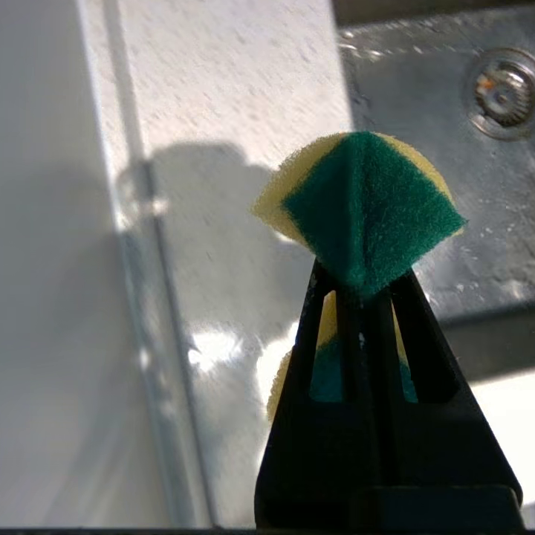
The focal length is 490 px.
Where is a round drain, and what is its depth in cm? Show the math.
Position in the image: (505, 88)
Edges: (491, 136), (520, 51)
Apparent size = √((520 - 491)² + (136 - 51)²) = 90 px
Physical size ≈ 11.9 cm
Distance = focal length × physical size / apparent size = 490 × 11.9 / 90 = 64.8 cm
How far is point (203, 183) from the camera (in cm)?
35.8
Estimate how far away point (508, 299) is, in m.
0.60
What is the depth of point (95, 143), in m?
0.29
